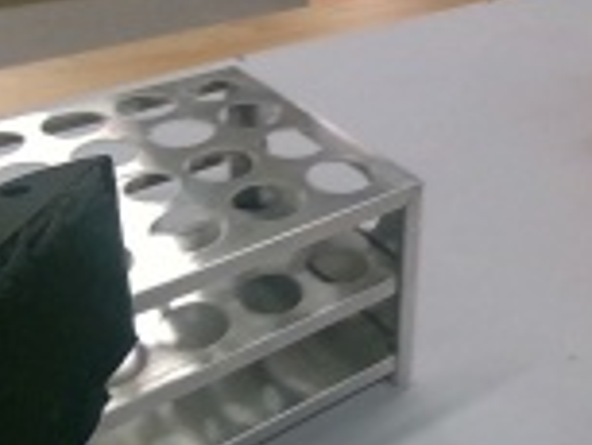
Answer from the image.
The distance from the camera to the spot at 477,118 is 42.9 cm.
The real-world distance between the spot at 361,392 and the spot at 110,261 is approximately 19.0 cm.
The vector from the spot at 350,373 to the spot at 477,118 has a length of 21.4 cm.
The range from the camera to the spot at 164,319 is 22.9 cm.
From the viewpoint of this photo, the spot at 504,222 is 34.6 cm away.
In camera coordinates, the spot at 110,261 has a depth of 9.1 cm.
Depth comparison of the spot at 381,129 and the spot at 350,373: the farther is the spot at 381,129.
